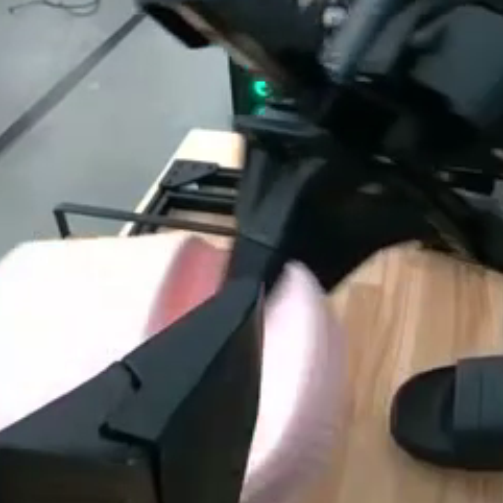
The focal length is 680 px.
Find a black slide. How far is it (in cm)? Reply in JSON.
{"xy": [460, 428], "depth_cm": 56.2}
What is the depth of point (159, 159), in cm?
253.3
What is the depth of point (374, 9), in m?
0.211
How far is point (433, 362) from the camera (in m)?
0.668
